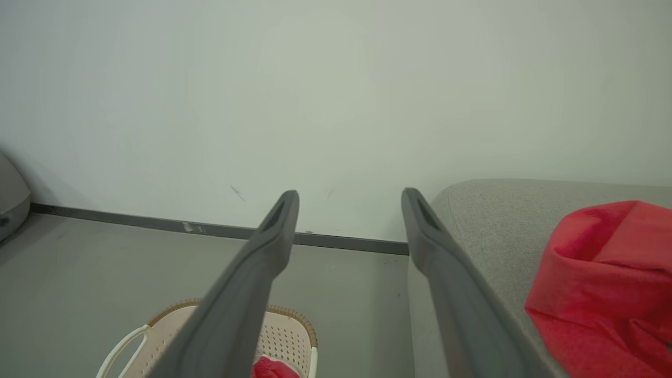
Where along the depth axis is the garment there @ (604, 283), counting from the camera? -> 6.5 inches
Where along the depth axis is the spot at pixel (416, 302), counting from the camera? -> 16.1 inches
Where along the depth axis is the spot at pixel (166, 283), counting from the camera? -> 26.1 inches
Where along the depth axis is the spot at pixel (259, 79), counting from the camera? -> 20.1 inches
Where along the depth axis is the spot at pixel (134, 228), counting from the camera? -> 33.1 inches
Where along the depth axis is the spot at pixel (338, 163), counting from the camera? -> 23.0 inches
